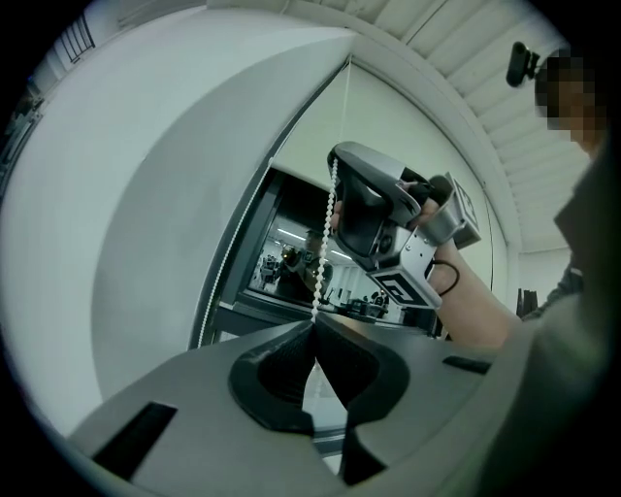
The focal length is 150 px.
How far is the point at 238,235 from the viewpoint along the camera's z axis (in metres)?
0.302

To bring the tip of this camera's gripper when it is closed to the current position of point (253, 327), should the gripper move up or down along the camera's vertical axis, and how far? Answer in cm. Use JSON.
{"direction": "down", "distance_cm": 14.2}

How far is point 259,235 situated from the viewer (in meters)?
0.333

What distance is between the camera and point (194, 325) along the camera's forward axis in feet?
0.786

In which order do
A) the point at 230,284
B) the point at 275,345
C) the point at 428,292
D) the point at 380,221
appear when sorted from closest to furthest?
the point at 275,345 < the point at 428,292 < the point at 380,221 < the point at 230,284

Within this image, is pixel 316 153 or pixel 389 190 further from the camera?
pixel 316 153

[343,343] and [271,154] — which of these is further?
[271,154]

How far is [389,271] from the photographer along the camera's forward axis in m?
0.118

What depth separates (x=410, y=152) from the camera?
45.1 cm

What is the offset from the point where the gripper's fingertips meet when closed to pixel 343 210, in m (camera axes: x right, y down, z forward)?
(0.029, -0.096, 0.049)

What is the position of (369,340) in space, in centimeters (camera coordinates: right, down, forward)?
(3.0, 4.7, 6.4)

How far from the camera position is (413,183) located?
119mm

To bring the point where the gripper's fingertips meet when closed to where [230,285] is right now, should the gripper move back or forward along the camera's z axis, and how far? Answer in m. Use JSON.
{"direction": "forward", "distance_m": 0.189}

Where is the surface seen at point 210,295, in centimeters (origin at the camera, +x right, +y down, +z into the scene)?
(-20.9, 10.1, 26.3)

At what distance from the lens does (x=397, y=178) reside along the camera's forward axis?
116mm

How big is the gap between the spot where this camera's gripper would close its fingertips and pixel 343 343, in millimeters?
39

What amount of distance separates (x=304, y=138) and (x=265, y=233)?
0.264m

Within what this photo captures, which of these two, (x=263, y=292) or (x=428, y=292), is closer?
(x=428, y=292)

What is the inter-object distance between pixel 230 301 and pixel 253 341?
0.284 meters

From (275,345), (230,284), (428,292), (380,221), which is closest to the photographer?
(275,345)

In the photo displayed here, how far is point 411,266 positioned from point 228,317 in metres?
0.369

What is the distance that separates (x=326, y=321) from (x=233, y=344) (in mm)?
58

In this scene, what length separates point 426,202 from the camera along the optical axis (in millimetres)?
119

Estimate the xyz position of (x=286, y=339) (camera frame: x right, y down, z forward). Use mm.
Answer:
(-12, 50, 71)

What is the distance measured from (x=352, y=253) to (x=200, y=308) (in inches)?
12.34

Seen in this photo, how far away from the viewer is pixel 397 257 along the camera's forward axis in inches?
4.28

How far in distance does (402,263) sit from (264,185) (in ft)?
1.129
